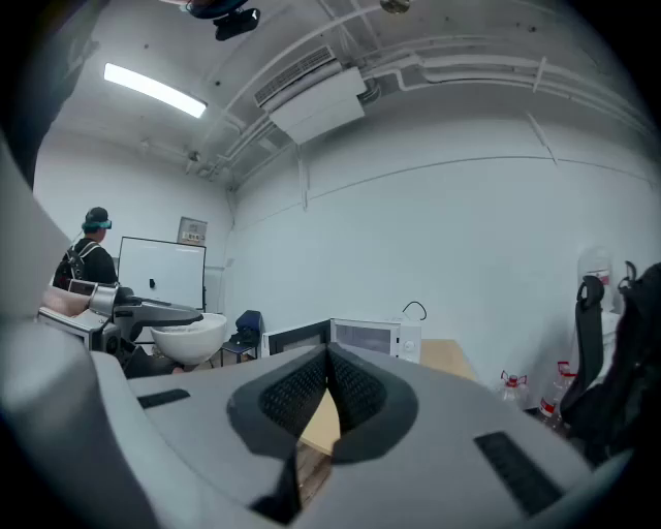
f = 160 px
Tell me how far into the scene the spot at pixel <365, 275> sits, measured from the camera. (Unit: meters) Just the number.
1.24
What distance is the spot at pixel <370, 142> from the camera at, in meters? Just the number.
1.35
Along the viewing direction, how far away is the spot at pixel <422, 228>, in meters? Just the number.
1.05
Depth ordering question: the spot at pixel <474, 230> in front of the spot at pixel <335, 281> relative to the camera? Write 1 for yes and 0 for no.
1
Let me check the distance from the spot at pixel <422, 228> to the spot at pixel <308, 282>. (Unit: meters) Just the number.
1.11
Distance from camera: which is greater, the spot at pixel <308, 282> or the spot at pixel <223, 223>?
spot at pixel <223, 223>
